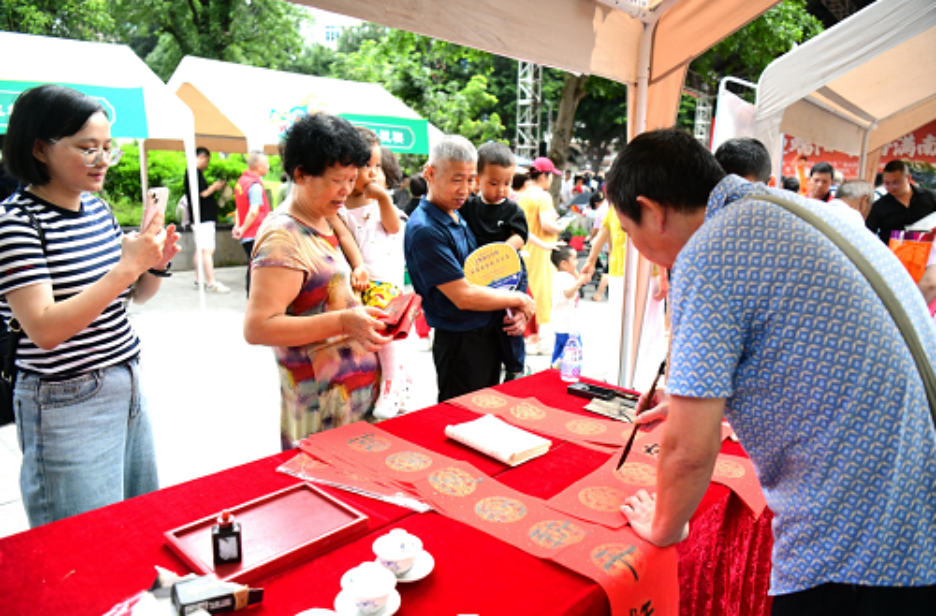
From the camera's point of view, which is nearer: the eyeglasses at column 94, row 154 or the small white bowl at column 369, row 586?
The small white bowl
How far does the black ink bottle extend at its longest? Roughly is fine.
Roughly 0.1 m
How far does the wooden tray extend at its longest? Roughly is fine.
Roughly 0.3 m
Say the depth of the wooden tray. Roughly is fine.
Roughly 1.3 m
Depth estimate for the black ink bottle, please. Roughly is fine.
Roughly 1.2 m
